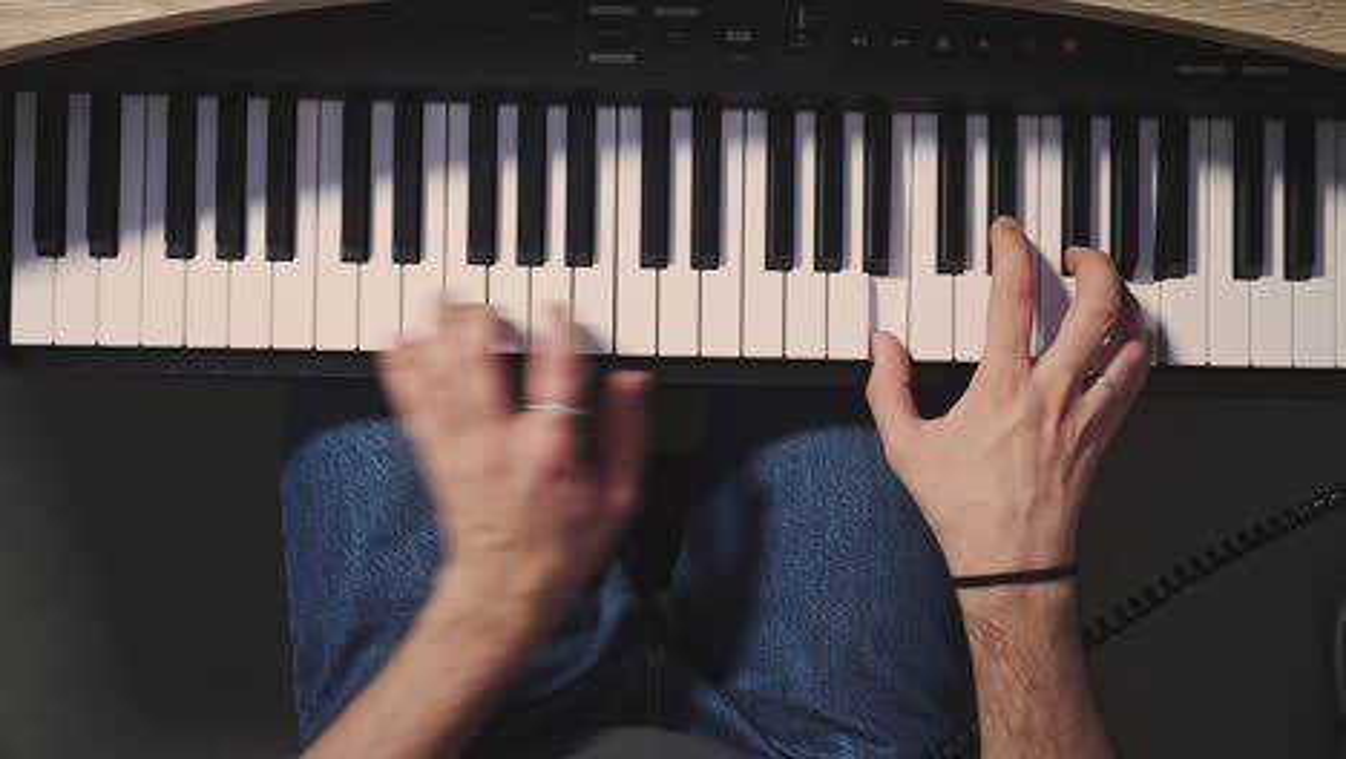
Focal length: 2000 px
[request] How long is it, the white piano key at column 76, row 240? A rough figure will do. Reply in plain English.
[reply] At full length, the white piano key at column 76, row 240 measures close to 14 centimetres.
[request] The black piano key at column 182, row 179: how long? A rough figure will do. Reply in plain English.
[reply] At its longest, the black piano key at column 182, row 179 measures roughly 9 centimetres.
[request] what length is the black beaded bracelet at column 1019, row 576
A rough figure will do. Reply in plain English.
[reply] In real life, the black beaded bracelet at column 1019, row 576 is about 7 centimetres long.
